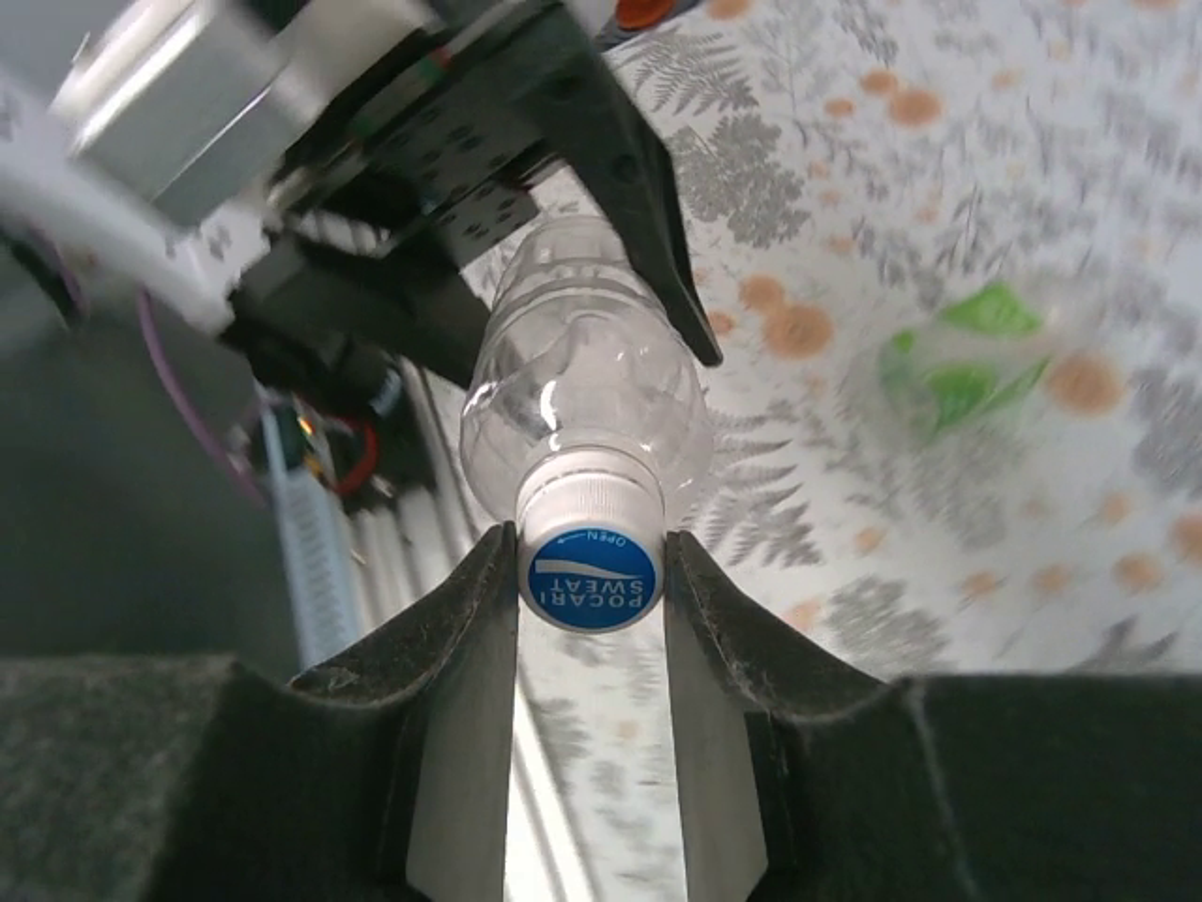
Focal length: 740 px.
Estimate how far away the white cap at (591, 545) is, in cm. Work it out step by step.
True size ≈ 3.7 cm
Edges: (591, 448), (591, 632)
Size in the image = 632 - 448 = 184 px
Distance = focal length × true size / size in the image = 740 × 3.7 / 184 = 14.9 cm
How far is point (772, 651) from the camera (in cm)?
8.4
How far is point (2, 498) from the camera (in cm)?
61.7
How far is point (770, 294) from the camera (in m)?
0.523
